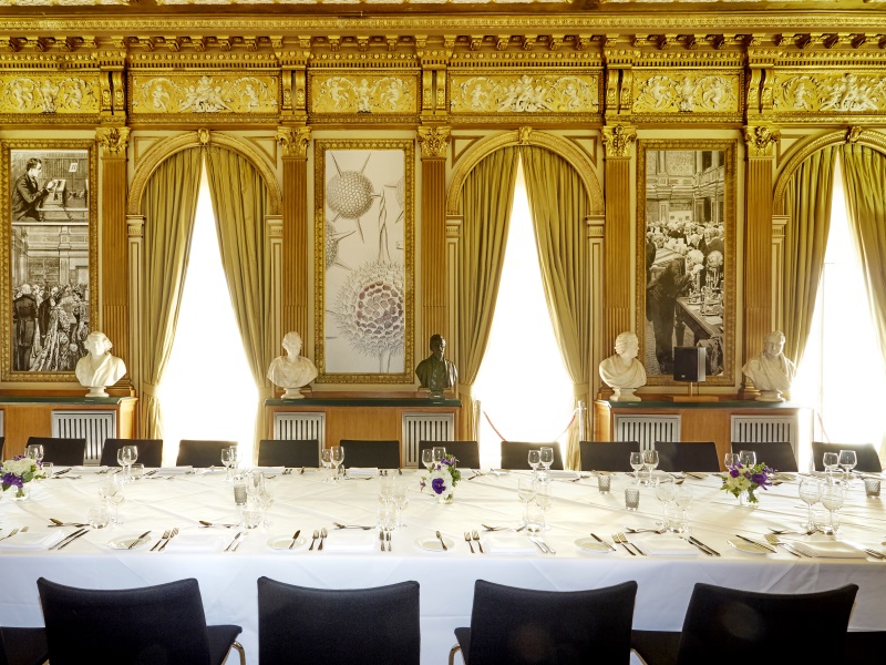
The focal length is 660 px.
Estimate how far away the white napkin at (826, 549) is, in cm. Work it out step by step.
Edge pixels: (790, 548), (863, 550)
Actual size ≈ 30.1 cm
Size in pixels = sqrt((863 - 790)^2 + (550 - 548)^2) = 73 px
Distance from the camera = focal length * actual size / size in pixels = 660 * 30.1 / 73 = 272.1 cm
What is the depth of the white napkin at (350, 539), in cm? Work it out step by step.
Edge pixels: (324, 542), (377, 541)
Actual size ≈ 22.5 cm
Size in pixels = sqrt((377 - 324)^2 + (542 - 541)^2) = 53 px
Distance from the camera = focal length * actual size / size in pixels = 660 * 22.5 / 53 = 280.2 cm
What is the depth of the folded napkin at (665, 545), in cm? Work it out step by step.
Edge pixels: (627, 535), (703, 553)
Actual size ≈ 32.1 cm
Size in pixels = sqrt((703 - 627)^2 + (553 - 535)^2) = 78 px
Distance from the camera = focal length * actual size / size in pixels = 660 * 32.1 / 78 = 271.6 cm
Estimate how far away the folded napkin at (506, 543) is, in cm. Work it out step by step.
Edge pixels: (484, 545), (537, 547)
Actual size ≈ 22.4 cm
Size in pixels = sqrt((537 - 484)^2 + (547 - 545)^2) = 53 px
Distance from the camera = focal length * actual size / size in pixels = 660 * 22.4 / 53 = 278.9 cm
